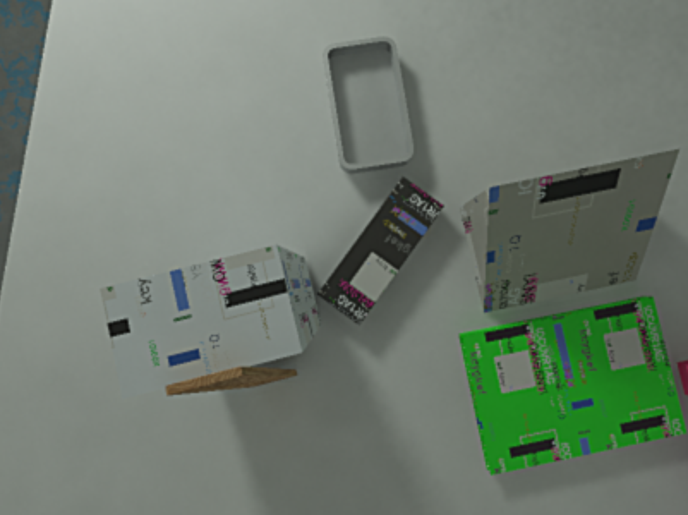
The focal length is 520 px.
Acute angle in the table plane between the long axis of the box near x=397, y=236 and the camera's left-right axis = 54 deg
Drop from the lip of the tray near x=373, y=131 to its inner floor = 1.7cm
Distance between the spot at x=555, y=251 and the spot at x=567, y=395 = 13.4cm
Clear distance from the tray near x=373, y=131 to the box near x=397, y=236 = 1.3cm
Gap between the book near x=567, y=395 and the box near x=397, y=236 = 8.1cm
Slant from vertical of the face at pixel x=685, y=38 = 90 deg
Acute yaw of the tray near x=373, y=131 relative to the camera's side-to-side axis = 81 deg
